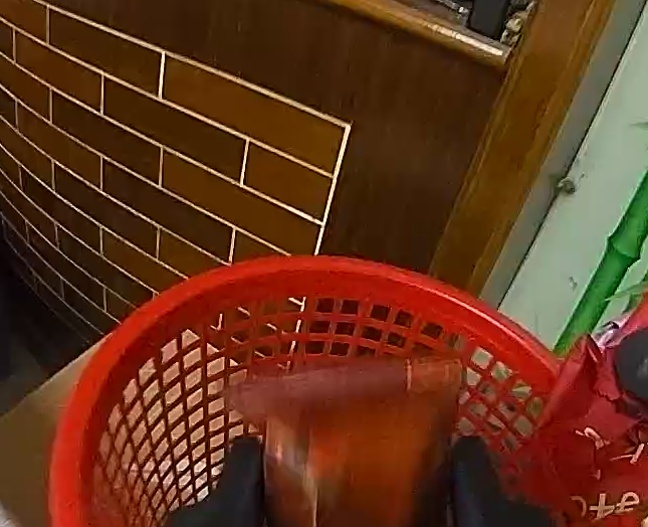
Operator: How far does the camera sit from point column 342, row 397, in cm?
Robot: 10.7cm.
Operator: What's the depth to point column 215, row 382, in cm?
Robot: 26.0cm.
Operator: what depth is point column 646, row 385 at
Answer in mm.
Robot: 150mm.
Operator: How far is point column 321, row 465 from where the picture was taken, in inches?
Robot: 4.0in.
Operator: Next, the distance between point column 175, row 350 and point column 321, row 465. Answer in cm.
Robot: 15.0cm.
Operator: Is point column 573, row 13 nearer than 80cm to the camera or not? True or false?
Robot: True.
